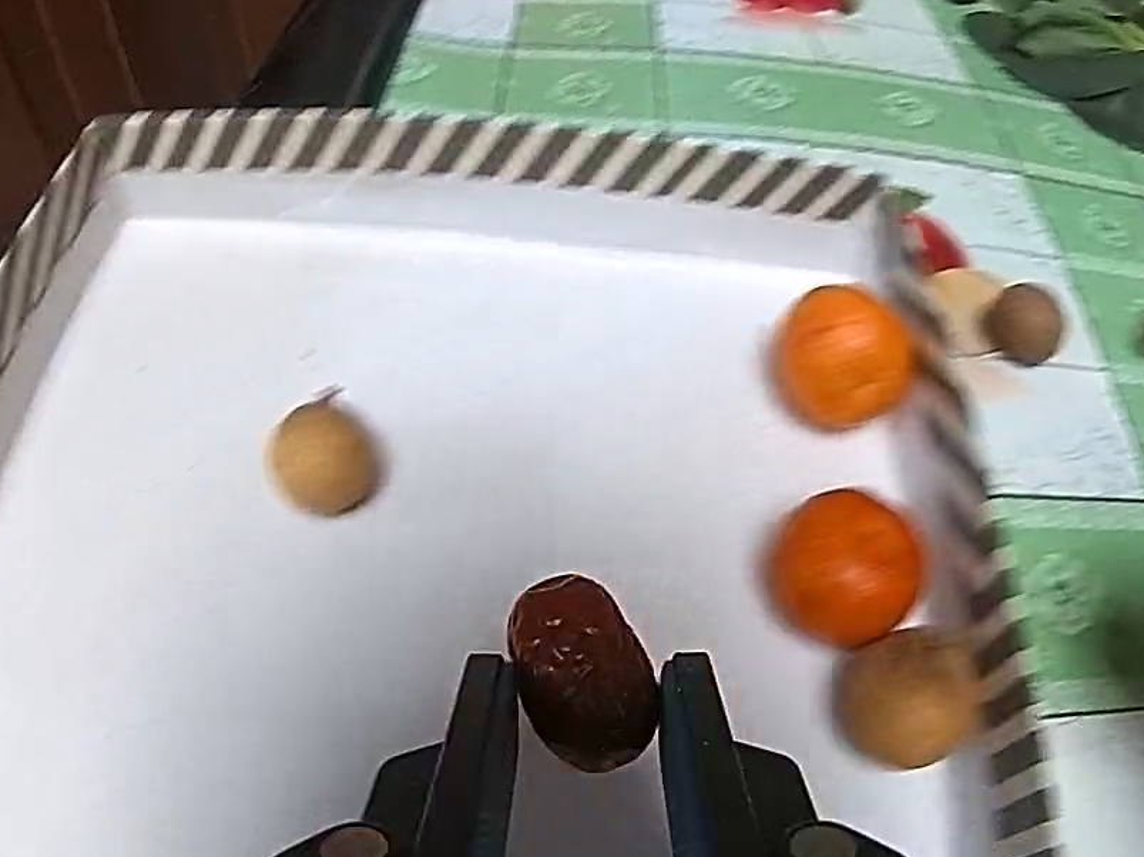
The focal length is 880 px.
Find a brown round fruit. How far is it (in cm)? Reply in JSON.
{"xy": [1027, 321], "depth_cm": 22.1}
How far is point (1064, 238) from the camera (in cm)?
26.6
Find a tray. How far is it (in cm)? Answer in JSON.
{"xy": [468, 148], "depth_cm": 21.8}
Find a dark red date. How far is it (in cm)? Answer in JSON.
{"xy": [580, 669], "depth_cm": 11.8}
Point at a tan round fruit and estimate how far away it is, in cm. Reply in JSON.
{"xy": [909, 696], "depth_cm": 15.0}
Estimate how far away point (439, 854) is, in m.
0.080
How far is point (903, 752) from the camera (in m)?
0.150
